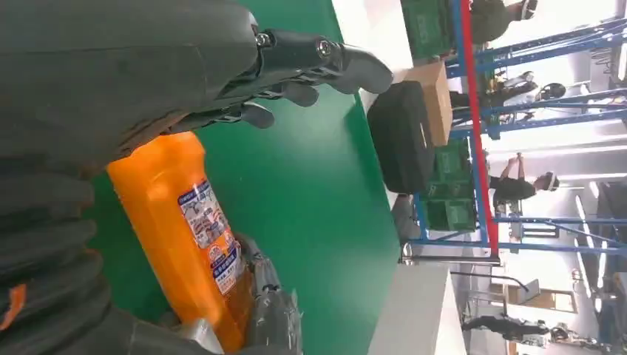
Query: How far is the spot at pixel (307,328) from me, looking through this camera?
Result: 0.511 metres
